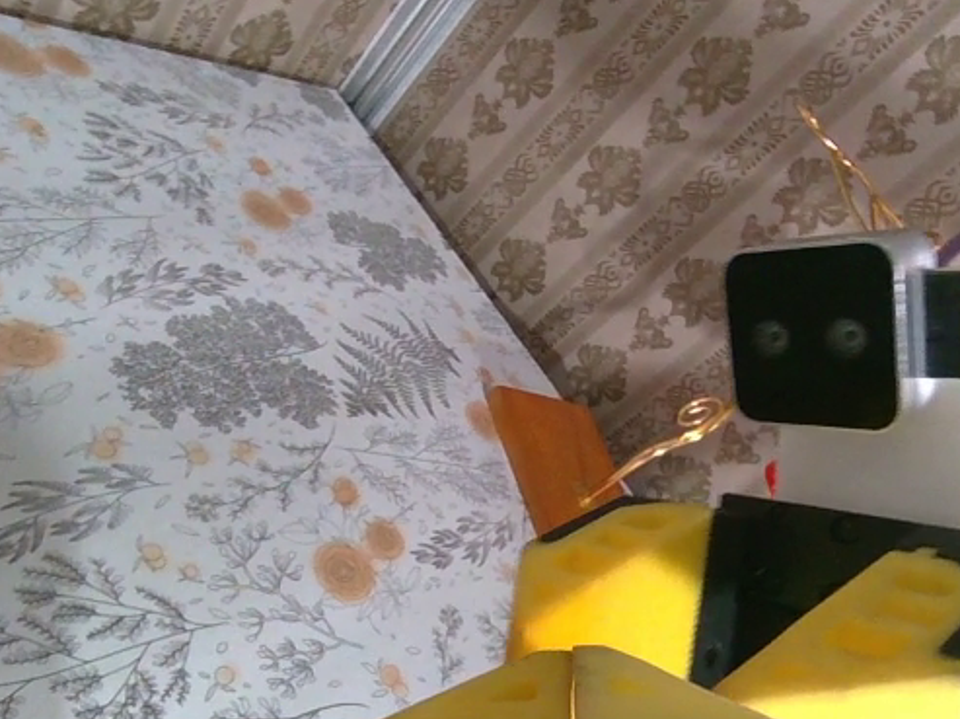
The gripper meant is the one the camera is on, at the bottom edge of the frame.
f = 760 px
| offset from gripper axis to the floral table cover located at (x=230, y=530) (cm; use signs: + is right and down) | -18, 16 |
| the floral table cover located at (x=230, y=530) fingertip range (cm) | 36 |
